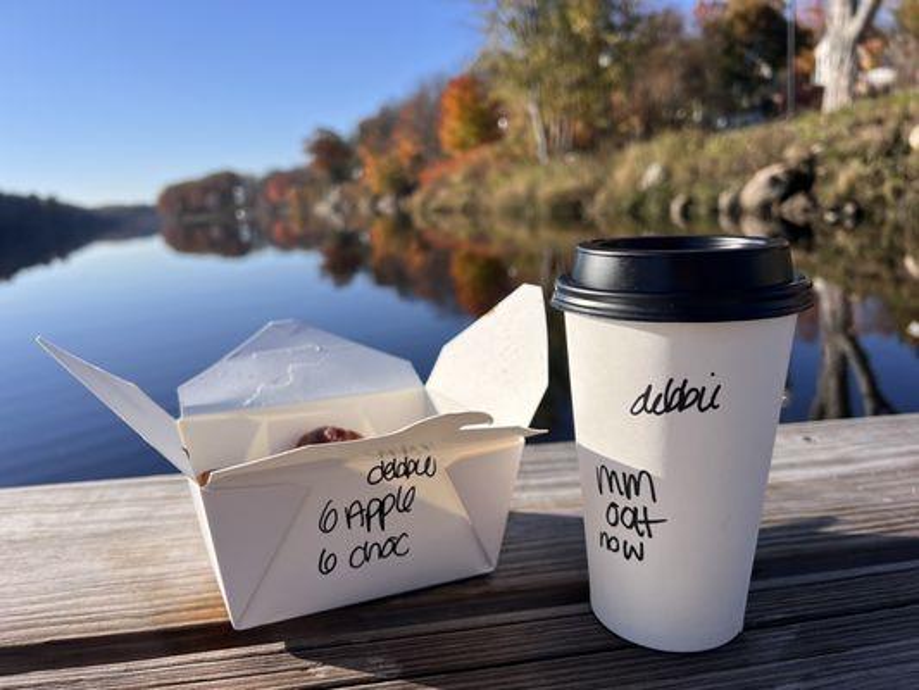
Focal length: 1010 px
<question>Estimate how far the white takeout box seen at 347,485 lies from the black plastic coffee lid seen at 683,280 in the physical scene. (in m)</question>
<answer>0.152 meters</answer>
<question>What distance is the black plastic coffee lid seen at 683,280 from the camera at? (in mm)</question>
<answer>345 millimeters</answer>
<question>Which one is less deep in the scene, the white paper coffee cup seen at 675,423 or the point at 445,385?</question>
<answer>The white paper coffee cup seen at 675,423</answer>
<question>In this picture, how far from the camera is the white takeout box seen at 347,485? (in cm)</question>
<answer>39.7 centimeters</answer>
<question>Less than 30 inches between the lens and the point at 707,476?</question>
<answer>Yes</answer>
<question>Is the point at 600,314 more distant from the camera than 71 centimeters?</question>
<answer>No</answer>
